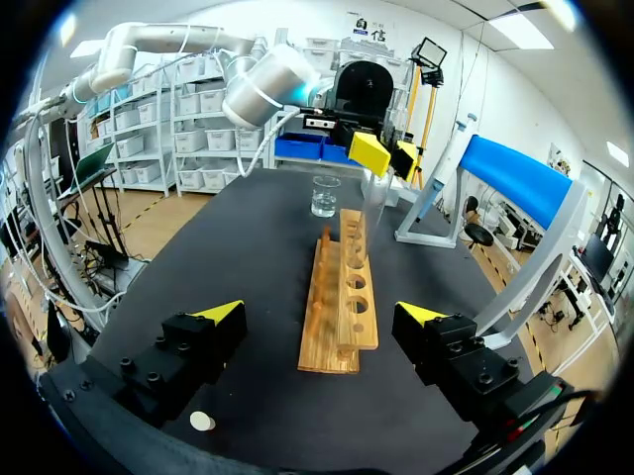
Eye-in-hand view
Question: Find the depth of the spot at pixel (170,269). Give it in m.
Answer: 0.290

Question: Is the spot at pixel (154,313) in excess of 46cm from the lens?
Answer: No

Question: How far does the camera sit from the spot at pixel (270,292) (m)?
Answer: 0.293

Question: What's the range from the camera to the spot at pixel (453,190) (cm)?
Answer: 235.9

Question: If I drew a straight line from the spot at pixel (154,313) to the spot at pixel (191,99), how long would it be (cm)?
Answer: 227.7

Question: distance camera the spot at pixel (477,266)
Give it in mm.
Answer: 388

